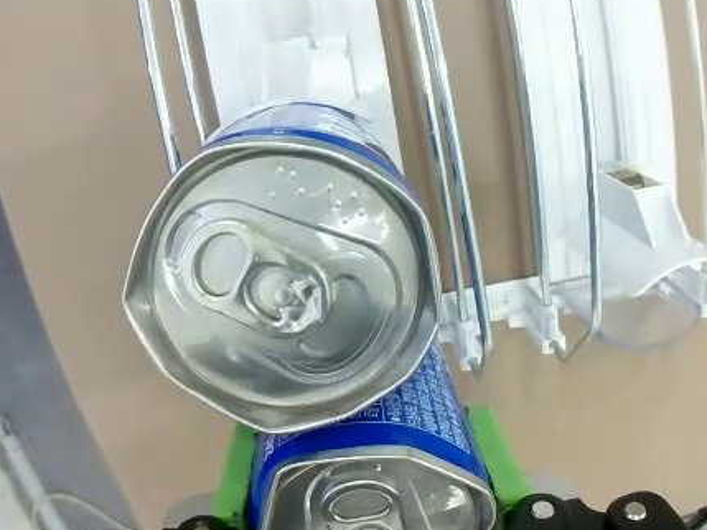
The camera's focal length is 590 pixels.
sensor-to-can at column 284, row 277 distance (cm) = 9
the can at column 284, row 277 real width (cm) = 5
